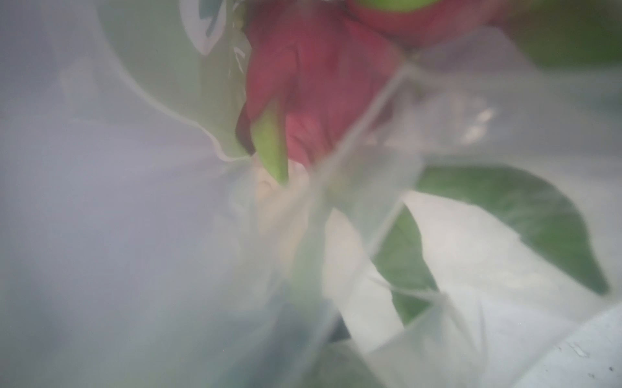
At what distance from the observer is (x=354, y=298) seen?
0.19 metres

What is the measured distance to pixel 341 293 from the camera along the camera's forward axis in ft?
0.61

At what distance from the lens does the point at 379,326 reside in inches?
6.92

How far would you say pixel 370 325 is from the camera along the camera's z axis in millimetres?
177

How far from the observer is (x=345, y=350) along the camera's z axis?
2.75 inches

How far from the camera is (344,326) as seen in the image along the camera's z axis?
0.251ft

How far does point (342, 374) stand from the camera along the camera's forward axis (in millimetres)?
64

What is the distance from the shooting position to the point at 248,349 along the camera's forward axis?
0.16 meters

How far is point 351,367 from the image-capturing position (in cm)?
6.3
